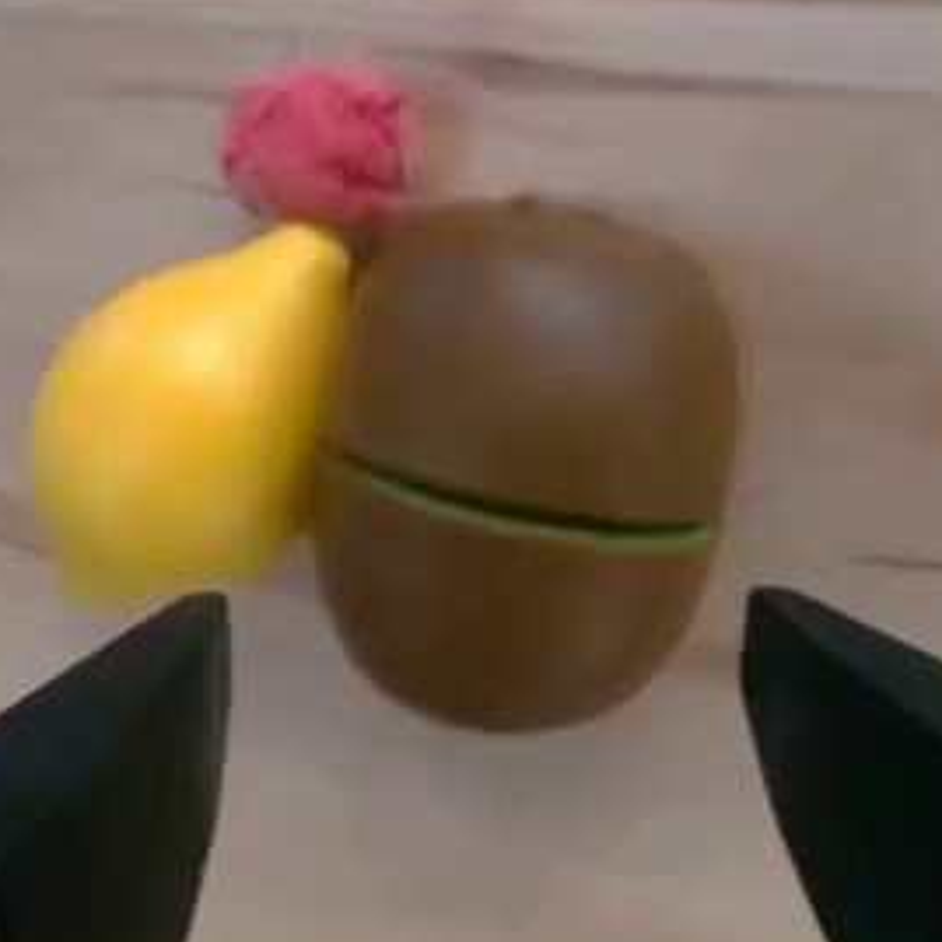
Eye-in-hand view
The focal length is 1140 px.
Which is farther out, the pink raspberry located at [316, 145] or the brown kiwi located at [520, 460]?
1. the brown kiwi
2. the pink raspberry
2. the pink raspberry
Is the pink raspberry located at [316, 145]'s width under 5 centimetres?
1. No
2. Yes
2. Yes
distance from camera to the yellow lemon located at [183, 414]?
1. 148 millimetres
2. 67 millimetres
1. 148 millimetres
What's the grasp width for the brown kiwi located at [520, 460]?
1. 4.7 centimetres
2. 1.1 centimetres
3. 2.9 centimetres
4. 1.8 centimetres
1. 4.7 centimetres
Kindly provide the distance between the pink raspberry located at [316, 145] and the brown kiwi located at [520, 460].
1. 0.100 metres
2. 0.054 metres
2. 0.054 metres
